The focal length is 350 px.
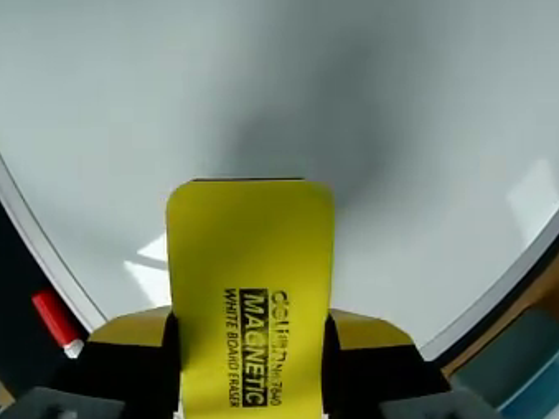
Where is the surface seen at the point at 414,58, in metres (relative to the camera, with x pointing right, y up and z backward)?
(0.080, 0.084, -0.176)

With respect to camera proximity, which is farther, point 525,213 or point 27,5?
point 525,213

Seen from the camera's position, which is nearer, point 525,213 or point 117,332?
point 117,332

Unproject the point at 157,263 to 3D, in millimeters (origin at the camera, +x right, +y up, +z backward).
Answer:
(-65, -30, -179)

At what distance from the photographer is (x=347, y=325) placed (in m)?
0.097

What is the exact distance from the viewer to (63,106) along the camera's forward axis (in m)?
0.161

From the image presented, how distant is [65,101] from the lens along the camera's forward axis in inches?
6.32

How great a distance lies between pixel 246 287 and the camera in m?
0.095

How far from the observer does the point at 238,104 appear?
171 mm

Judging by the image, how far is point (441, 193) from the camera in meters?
0.190

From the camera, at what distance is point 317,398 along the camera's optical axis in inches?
3.97

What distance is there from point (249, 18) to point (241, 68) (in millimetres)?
29

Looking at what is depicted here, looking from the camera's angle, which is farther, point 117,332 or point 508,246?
point 508,246

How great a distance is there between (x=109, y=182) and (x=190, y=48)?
0.084 meters

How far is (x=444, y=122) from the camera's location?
0.601 ft

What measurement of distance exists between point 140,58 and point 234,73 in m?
0.052

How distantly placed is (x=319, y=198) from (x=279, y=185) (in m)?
0.011

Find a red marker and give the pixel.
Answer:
[58,320]
